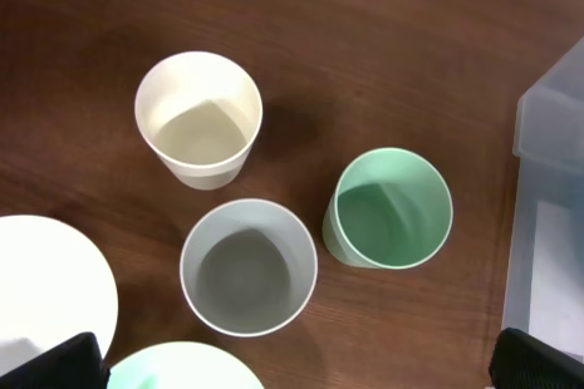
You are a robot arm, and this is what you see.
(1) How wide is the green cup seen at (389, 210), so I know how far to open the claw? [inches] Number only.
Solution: 3.2
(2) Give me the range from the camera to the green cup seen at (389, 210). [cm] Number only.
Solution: 32.5
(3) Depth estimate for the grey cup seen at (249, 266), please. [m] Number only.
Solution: 0.308
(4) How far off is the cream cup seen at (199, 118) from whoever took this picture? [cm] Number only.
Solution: 31.7
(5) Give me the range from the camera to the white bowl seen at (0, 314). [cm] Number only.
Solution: 27.2
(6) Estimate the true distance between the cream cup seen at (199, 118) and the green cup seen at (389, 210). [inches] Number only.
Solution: 6.5
